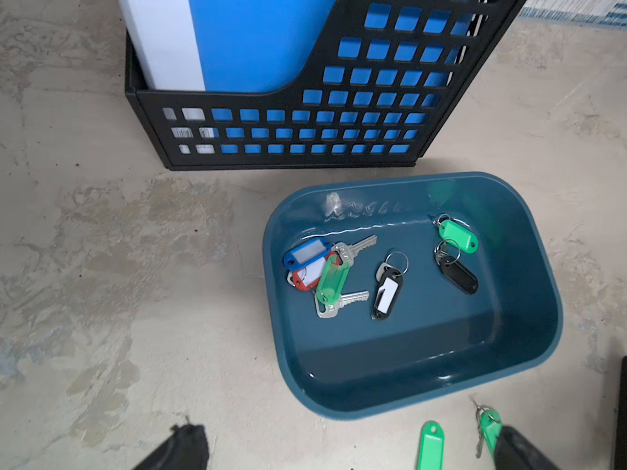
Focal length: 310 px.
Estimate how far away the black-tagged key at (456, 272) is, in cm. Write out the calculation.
True size ≈ 5.8 cm
Opposite edges: (435, 252), (476, 291)
Apparent size = √((476 - 435)² + (291 - 252)²) = 57 px
Distance = focal length · true size / apparent size = 310 · 5.8 / 57 = 31.5 cm
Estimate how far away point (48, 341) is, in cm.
23.4
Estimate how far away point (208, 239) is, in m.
0.279
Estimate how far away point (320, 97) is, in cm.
24.0
